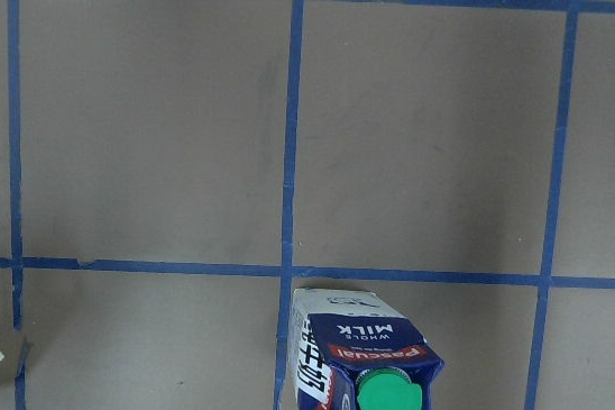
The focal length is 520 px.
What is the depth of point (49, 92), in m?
0.451
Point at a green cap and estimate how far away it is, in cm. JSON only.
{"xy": [388, 399], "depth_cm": 29.1}
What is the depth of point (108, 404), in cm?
49.1
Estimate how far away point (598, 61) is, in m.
0.447
